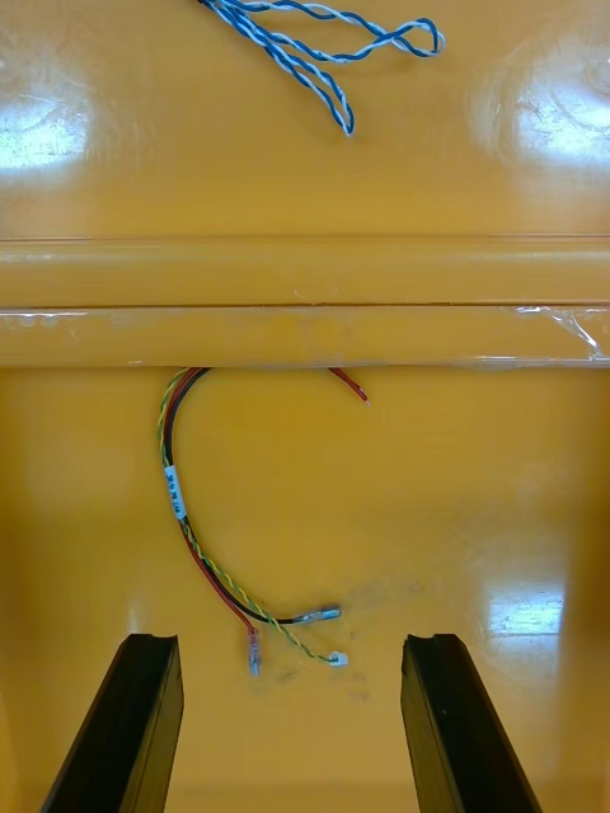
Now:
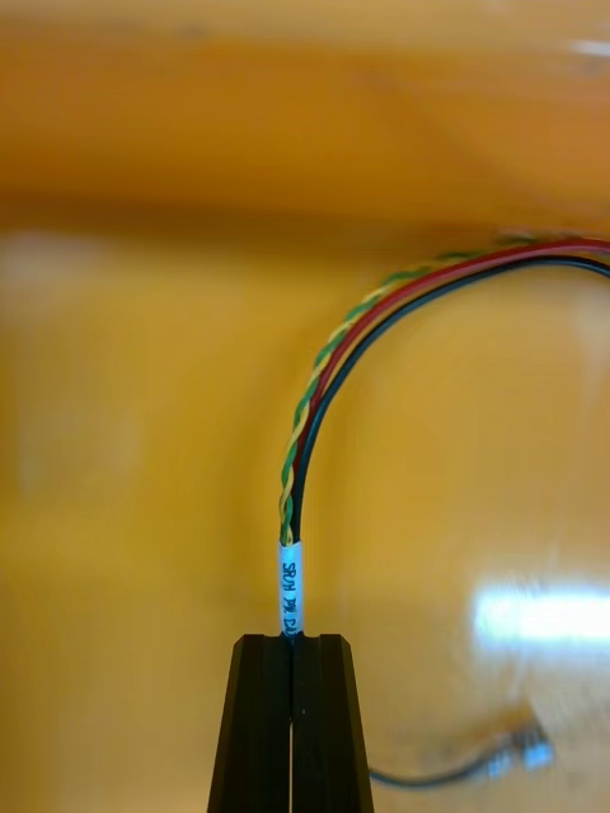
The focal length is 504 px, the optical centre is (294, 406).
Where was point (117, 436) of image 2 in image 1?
[73, 459]
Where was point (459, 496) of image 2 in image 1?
[252, 477]
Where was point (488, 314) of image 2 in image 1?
[247, 385]
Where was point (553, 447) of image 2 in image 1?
[295, 448]
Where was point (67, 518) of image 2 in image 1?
[52, 505]
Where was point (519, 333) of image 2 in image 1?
[264, 392]
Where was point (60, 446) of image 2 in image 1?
[45, 467]
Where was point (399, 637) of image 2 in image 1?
[236, 557]
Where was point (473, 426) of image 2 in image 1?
[251, 440]
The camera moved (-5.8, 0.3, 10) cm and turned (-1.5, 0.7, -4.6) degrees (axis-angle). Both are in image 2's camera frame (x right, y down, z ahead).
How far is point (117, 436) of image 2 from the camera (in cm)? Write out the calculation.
Match in image 1: (73, 459)
Lens distortion: small
With the camera's turn undone = (73, 459) rotated by (1.5, -0.7, 4.6) degrees = (63, 428)
Parallax in x = 63 − 117 = -54 px
Pixels from centre = 63 − 294 = -231 px
Depth = (focal length × move right − pixels from centre × move ahead) ÷ parallax = (504 × (-5.8) − (-231) × 10) ÷ (-54) = (-2923.2 − (-2310)) ÷ (-54) = -613.2 ÷ (-54) = 11.4 cm
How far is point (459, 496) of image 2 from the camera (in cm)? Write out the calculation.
Match in image 1: (252, 477)
Lens distortion: small
With the camera's turn undone = (252, 477) rotated by (1.5, -0.7, 4.6) degrees = (241, 460)
Parallax in x = 241 − 459 = -218 px
Pixels from centre = 241 − 294 = -53 px
Depth = (focal length × move right − pixels from centre × move ahead) ÷ parallax = (504 × (-5.8) − (-53) × 10) ÷ (-218) = (-2923.2 − (-530)) ÷ (-218) = -2393.2 ÷ (-218) = 11.0 cm
